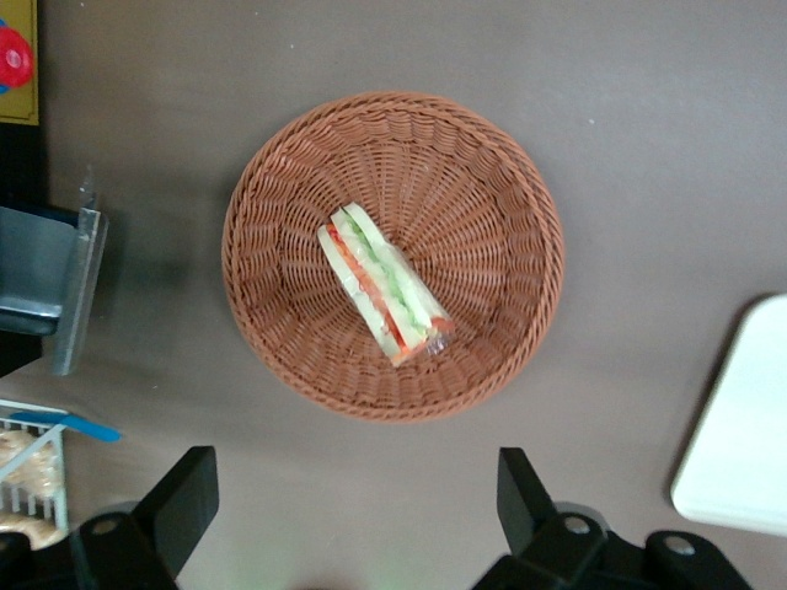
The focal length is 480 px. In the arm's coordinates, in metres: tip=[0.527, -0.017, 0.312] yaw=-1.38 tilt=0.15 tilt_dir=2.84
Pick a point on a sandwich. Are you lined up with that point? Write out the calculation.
Sandwich: pixel (402, 314)
Going straight down, the gripper lands at: (398, 288)
Offset right in the image ≈ 0.003 m
Offset up in the image ≈ -0.016 m
Image right, in the arm's axes = (cos(yaw), sin(yaw)) = (cos(-1.38), sin(-1.38)) = (0.190, -0.982)
Image up, in the arm's axes = (-sin(yaw), cos(yaw)) = (0.982, 0.190)
Move = offset right · image right + offset up · image up = 0.003 · (0.190, -0.982) + (-0.016) · (0.982, 0.190) = (-0.015, -0.006) m
Goal = tip + move = (0.527, -0.017) + (-0.015, -0.006) = (0.512, -0.023) m
Distance to move = √((-0.015)² + (-0.006)²) = 0.016 m
Lined up (within 0.02 m)? 0.016 < 0.02, so yes
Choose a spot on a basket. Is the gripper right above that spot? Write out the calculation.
Basket: pixel (449, 187)
Going straight down, the gripper lands at: (398, 288)
Offset right in the image ≈ 0.041 m
Offset up in the image ≈ 0.070 m
Image right, in the arm's axes = (cos(yaw), sin(yaw)) = (cos(-1.38), sin(-1.38)) = (0.190, -0.982)
Image up, in the arm's axes = (-sin(yaw), cos(yaw)) = (0.982, 0.190)
Move = offset right · image right + offset up · image up = 0.041 · (0.190, -0.982) + 0.070 · (0.982, 0.190) = (0.077, -0.027) m
Goal = tip + move = (0.527, -0.017) + (0.077, -0.027) = (0.604, -0.044) m
Distance to move = √(0.077² + (-0.027)²) = 0.082 m
Lined up (within 0.02 m)? 0.082 ≥ 0.02, so no
